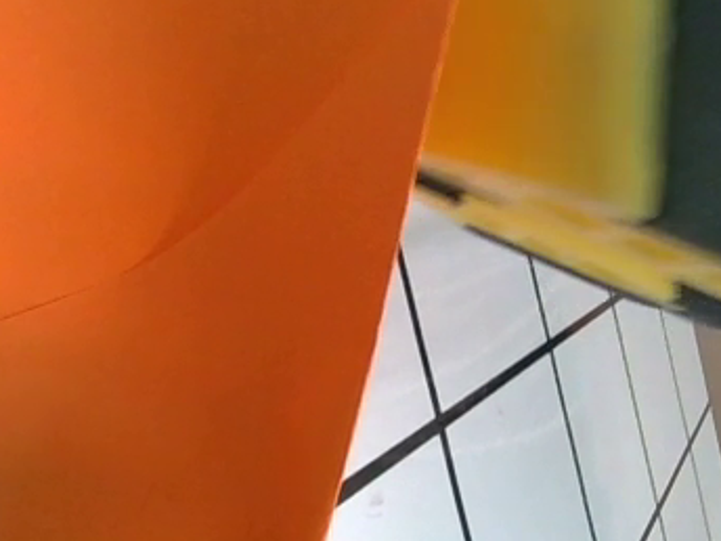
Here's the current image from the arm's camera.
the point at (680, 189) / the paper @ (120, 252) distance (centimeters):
7.1
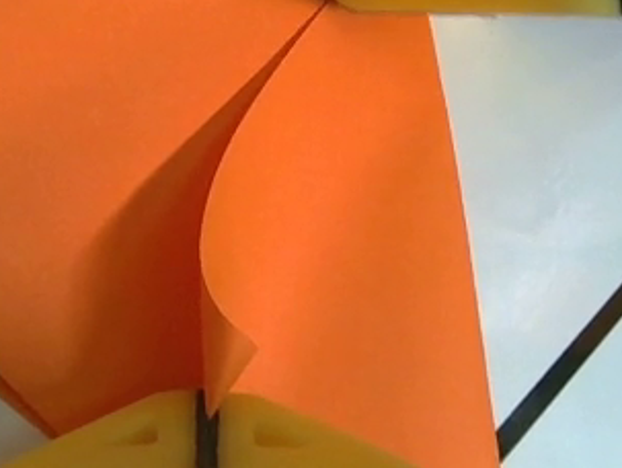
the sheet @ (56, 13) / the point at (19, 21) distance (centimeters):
0.5
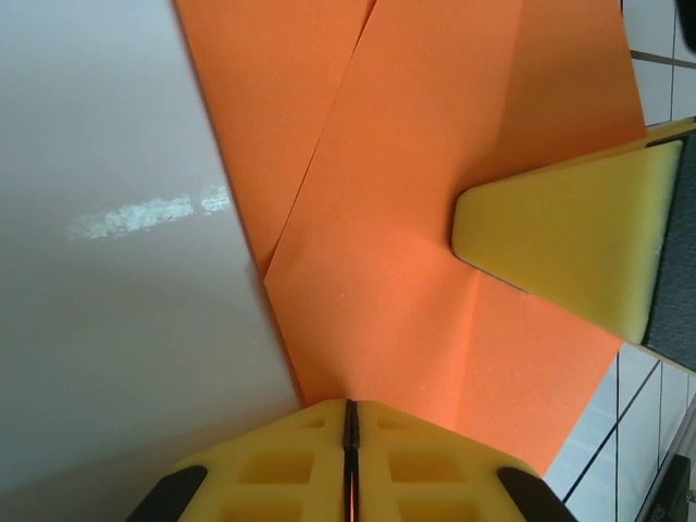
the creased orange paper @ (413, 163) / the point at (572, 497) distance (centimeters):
19.9
